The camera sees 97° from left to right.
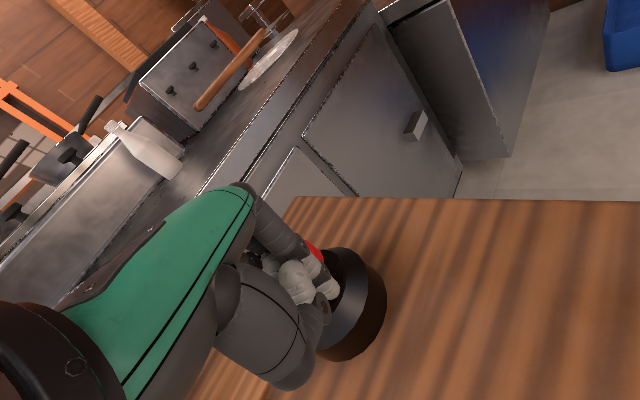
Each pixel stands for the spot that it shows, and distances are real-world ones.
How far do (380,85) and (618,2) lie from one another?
59.36 inches

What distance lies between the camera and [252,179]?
1.991 feet

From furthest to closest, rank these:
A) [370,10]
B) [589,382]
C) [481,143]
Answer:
1. [481,143]
2. [370,10]
3. [589,382]

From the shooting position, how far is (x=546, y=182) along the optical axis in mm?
1106

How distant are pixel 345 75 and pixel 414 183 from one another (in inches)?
17.27

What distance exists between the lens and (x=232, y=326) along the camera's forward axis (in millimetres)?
90

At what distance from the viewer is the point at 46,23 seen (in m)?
2.19

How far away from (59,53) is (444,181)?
298.1cm

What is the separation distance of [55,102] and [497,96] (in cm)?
299.7

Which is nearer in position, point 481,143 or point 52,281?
point 52,281

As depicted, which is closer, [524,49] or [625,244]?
[625,244]

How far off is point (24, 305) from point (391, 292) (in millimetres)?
266

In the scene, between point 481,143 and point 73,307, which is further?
point 481,143

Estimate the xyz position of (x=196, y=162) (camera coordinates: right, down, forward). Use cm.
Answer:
(-29.0, -8.8, 66.9)

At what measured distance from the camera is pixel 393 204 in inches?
13.79

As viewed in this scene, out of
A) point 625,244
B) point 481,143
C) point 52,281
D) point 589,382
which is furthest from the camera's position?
point 481,143

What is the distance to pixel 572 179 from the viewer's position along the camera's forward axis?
105.2cm

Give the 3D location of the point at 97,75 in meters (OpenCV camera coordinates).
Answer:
(-1.872, -1.047, 2.396)

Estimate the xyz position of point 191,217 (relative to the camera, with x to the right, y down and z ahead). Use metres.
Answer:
(-0.046, 0.006, 0.103)

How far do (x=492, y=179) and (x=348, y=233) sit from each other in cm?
115.9

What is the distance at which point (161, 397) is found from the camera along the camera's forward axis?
2.55 inches

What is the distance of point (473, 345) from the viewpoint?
212mm

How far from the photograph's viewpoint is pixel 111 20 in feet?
8.04
